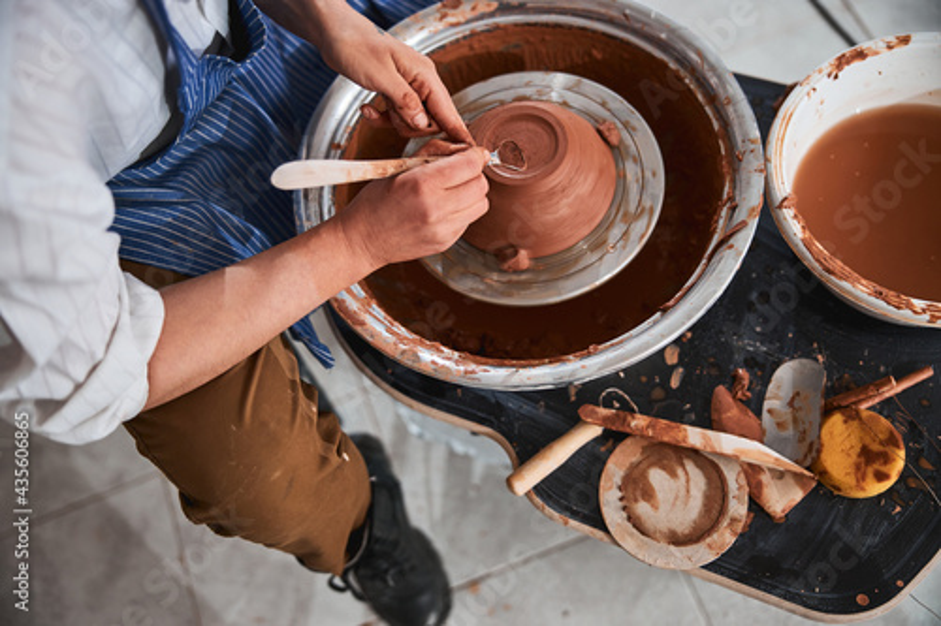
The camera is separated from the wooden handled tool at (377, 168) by 68.9cm.
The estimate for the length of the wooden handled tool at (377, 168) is 19.5cm.
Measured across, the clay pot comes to 12.2cm.
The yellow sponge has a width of 8.2cm.
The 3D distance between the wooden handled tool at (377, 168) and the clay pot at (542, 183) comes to 16.2cm.
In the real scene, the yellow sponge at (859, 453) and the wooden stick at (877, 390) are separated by 6.2cm, point to point.
